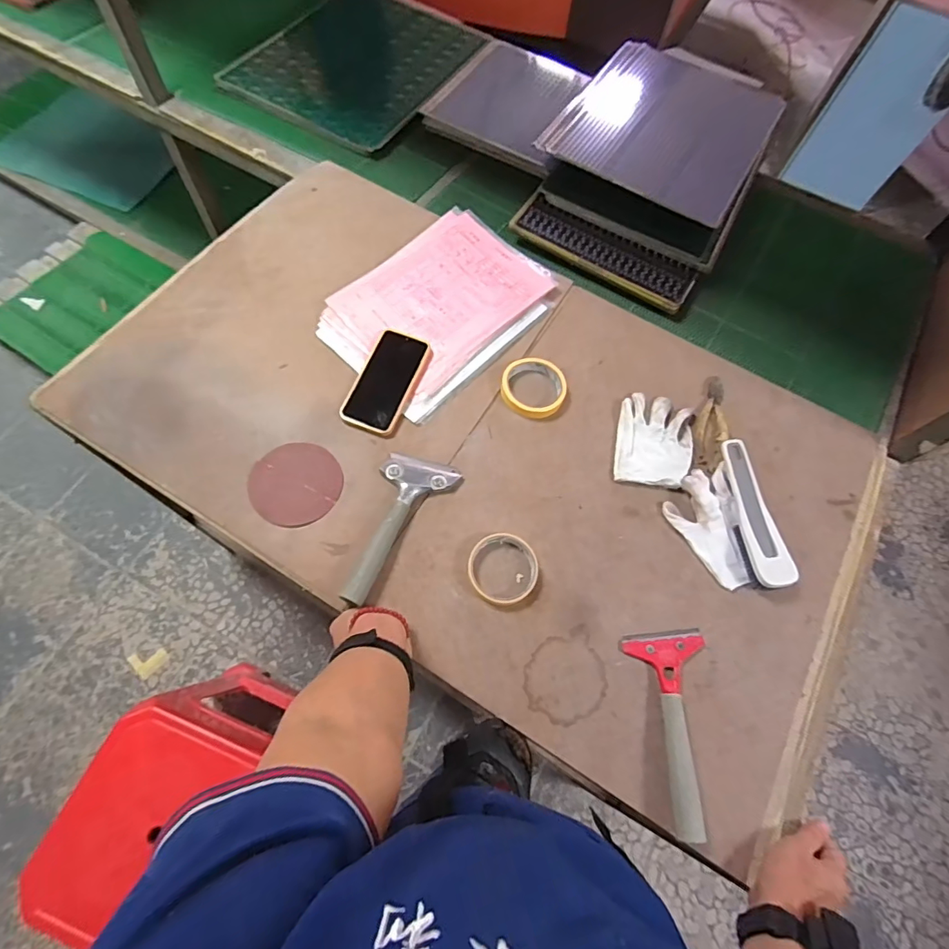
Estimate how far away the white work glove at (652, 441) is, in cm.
71.2
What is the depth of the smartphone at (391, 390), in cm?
71.6
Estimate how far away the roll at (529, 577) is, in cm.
61.8
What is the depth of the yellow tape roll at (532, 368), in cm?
73.0
